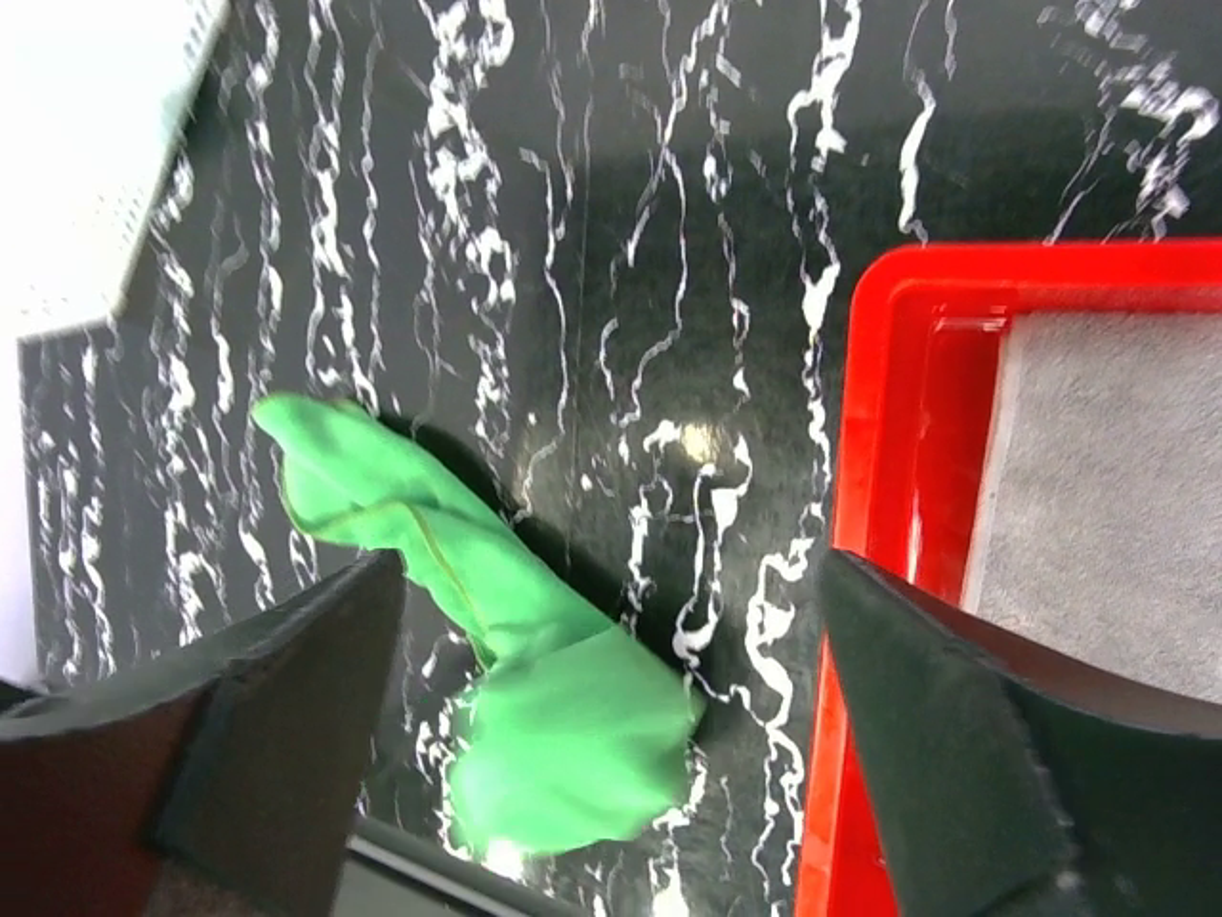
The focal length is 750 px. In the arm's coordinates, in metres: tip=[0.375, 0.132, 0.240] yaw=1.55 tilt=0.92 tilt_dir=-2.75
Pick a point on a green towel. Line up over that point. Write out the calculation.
Green towel: pixel (583, 725)
Spot straight below the gripper: (841, 484)
Error right in the picture: about -0.108 m
Error up in the picture: about -0.114 m
Picture right, in the arm's axes = (cos(yaw), sin(yaw)) = (cos(1.55), sin(1.55)) = (0.021, 1.000)
Picture up, in the arm's axes = (-sin(yaw), cos(yaw)) = (-1.000, 0.021)
Move = error right * picture right + error up * picture up = -0.108 * (0.021, 1.000) + (-0.114) * (-1.000, 0.021) = (0.112, -0.110) m
Goal = tip + move = (0.375, 0.132) + (0.112, -0.110) = (0.487, 0.022) m
Length of the move = sqrt(0.112^2 + (-0.110)^2) = 0.157 m
Lined up before the move (within 0.02 m)? 0.157 >= 0.02, so no
